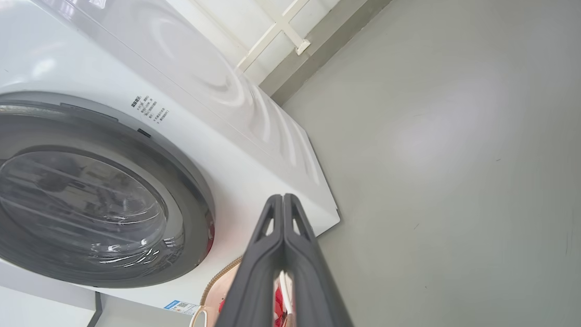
Question: Taking 30 centimetres as the threshold, is the point at (x=194, y=323) beyond it from the camera?
1: No 2: Yes
Answer: 2: Yes

Question: Taking 400 centimetres as the threshold, is the point at (x=79, y=310) beyond it from the camera?
1: Yes 2: No
Answer: 2: No

Question: Taking 20 centimetres as the threshold, is the point at (x=206, y=179) beyond it from the camera?
1: Yes 2: No
Answer: 1: Yes

Question: Taking 20 centimetres as the threshold, is the point at (x=101, y=111) beyond it from the camera?
1: No 2: Yes
Answer: 2: Yes

Question: Taking 67 centimetres as the threshold, is the point at (x=323, y=5) beyond it from the camera?
1: No 2: Yes
Answer: 2: Yes

Question: Taking 99 centimetres as the threshold, is the point at (x=72, y=326) beyond it from the camera?
1: Yes 2: No
Answer: 1: Yes

Question: Camera-to-point at (x=519, y=48) range?
1: 119.6 centimetres 2: 59.1 centimetres
Answer: 2: 59.1 centimetres

